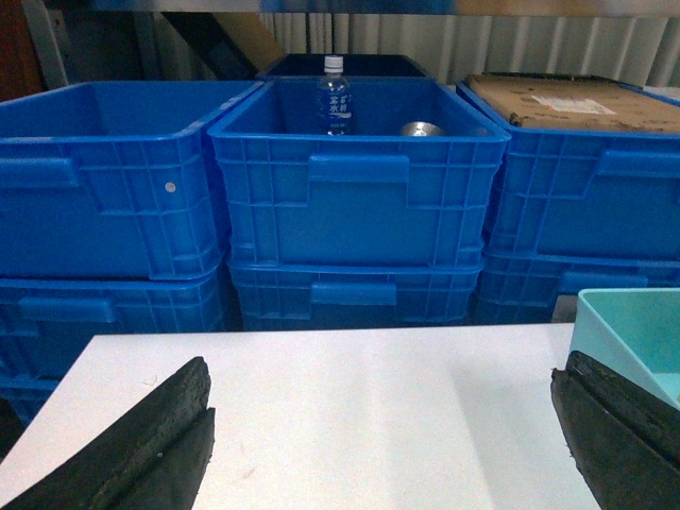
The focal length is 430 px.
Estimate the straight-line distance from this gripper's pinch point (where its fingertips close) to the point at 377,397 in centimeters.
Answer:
33.5

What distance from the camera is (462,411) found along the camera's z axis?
0.40 m

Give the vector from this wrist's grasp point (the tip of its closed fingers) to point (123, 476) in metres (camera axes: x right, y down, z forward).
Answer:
(-0.047, 0.013, -0.027)

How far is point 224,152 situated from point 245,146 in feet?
0.08

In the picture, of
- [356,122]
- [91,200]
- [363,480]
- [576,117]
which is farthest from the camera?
[356,122]

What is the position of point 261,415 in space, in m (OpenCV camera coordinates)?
(-0.081, 0.139, 0.398)

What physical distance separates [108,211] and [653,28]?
221.0cm

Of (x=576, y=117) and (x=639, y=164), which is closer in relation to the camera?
(x=639, y=164)

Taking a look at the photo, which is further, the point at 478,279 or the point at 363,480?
the point at 478,279

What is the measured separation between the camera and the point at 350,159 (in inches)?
17.04

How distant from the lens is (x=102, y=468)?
0.228 ft

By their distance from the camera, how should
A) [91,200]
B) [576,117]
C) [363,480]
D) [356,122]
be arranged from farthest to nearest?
1. [356,122]
2. [576,117]
3. [91,200]
4. [363,480]

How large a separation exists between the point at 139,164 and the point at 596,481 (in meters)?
0.44

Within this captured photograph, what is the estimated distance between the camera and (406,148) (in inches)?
17.25

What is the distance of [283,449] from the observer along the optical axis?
1.201 feet

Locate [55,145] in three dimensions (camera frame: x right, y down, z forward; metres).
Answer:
(-0.276, -0.114, 0.402)

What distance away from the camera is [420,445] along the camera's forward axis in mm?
370

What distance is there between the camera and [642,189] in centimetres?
50.0

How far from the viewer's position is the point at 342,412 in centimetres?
40.2

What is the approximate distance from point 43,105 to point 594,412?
769mm

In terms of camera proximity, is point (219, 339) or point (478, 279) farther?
point (478, 279)

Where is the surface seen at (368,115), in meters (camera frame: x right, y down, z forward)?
(0.035, -0.287, 0.816)

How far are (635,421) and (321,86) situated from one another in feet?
2.39

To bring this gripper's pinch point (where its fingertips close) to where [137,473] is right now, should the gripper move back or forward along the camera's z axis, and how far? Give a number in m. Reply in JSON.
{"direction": "back", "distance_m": 0.024}

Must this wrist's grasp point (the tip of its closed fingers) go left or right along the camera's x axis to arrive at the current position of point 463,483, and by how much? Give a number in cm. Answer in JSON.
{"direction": "right", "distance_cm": 8.2}

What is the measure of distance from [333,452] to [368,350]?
131 millimetres

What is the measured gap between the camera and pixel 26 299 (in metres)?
0.49
